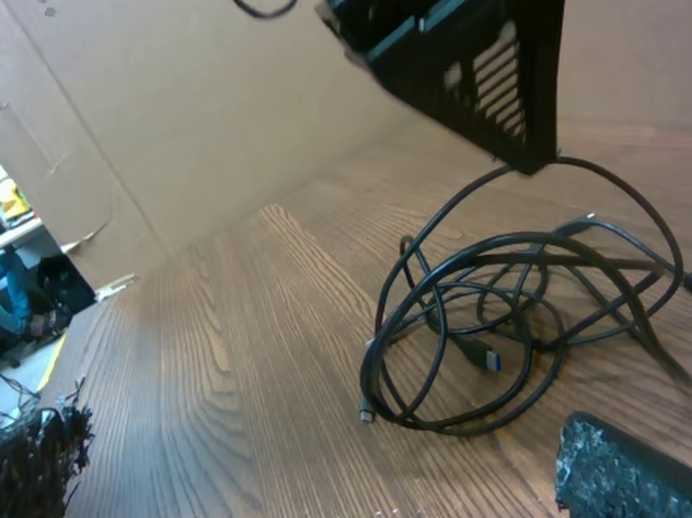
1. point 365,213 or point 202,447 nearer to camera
point 202,447
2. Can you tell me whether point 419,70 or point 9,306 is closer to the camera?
point 419,70
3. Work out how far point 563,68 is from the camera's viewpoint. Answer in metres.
0.643 metres
